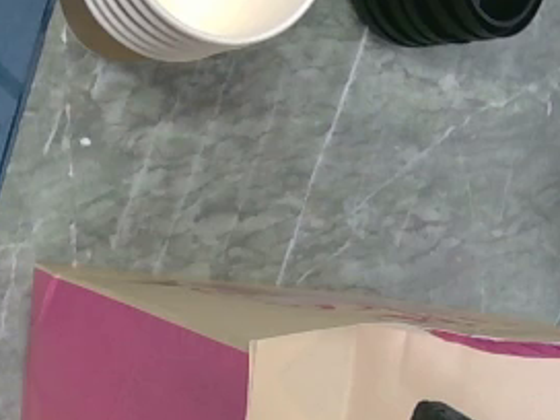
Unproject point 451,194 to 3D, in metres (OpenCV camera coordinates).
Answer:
(0.114, -0.009, 0.555)

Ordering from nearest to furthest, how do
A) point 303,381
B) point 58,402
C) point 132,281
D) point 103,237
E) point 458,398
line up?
point 303,381 → point 458,398 → point 58,402 → point 132,281 → point 103,237

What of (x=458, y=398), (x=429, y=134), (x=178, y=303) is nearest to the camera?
(x=458, y=398)

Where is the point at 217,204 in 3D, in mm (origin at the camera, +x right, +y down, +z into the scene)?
(-37, -2, 478)

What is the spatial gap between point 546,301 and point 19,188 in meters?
0.38

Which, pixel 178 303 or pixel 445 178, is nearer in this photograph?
pixel 178 303

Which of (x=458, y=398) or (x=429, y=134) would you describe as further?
(x=429, y=134)

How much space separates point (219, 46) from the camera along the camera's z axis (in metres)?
0.32

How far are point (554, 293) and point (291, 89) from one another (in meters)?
0.26

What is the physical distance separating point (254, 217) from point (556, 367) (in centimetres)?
27.9

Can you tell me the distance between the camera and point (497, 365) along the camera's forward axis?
221 mm

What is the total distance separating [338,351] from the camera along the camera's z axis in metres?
0.20

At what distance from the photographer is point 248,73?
0.49m

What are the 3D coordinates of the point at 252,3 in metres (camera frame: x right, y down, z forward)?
(-0.012, -0.084, 0.345)

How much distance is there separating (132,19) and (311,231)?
0.717ft

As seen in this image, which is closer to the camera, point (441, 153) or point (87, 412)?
point (87, 412)

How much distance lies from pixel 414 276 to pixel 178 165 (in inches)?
7.11

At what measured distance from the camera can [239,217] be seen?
0.48 m

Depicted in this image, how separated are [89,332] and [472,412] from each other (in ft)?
0.51

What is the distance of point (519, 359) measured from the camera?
22.3cm

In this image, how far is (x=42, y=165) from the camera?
0.43m

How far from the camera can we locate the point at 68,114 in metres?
0.44

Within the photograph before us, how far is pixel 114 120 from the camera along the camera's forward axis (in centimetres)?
44.9
